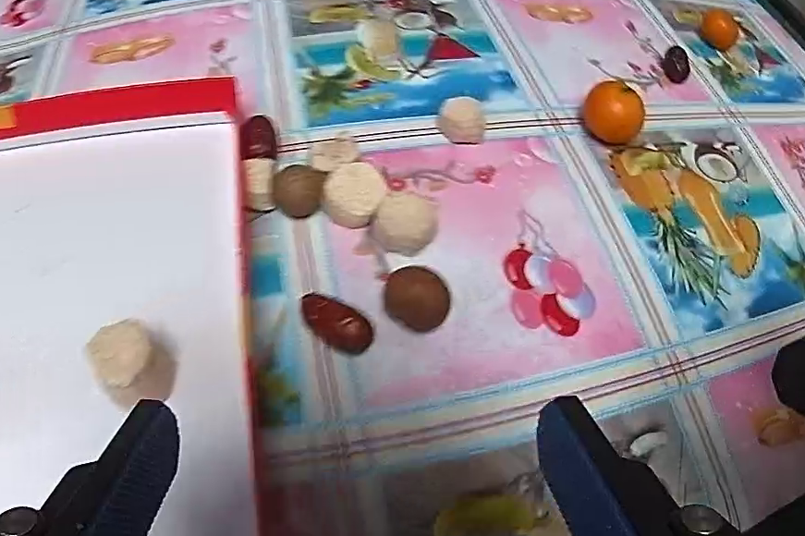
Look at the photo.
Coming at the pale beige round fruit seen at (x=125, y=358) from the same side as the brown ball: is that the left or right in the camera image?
right
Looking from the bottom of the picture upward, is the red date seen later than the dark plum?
no
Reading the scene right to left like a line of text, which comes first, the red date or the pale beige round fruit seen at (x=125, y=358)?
the red date
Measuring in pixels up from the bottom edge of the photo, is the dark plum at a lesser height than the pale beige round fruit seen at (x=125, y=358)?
no
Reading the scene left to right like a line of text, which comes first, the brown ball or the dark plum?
the brown ball
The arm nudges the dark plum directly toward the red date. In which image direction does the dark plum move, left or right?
left
